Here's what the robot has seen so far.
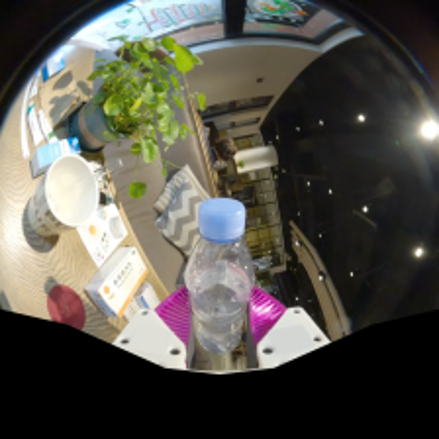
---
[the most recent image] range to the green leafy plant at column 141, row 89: 0.20 m
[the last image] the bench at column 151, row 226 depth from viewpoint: 0.95 m
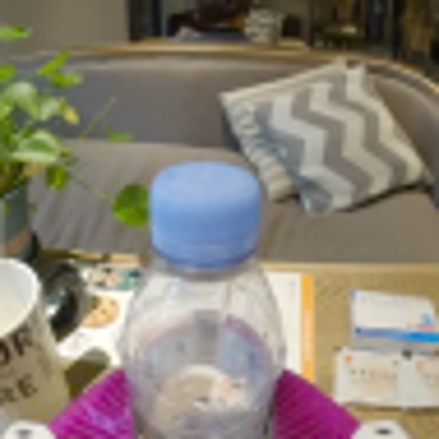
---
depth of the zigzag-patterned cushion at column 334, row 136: 1.05 m
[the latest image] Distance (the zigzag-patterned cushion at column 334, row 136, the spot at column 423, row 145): 0.33 m
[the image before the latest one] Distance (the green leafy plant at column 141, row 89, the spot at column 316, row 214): 4.25 m
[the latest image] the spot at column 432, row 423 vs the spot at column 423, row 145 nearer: the spot at column 432, row 423
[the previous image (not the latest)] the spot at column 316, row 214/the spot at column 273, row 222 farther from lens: the spot at column 273, row 222
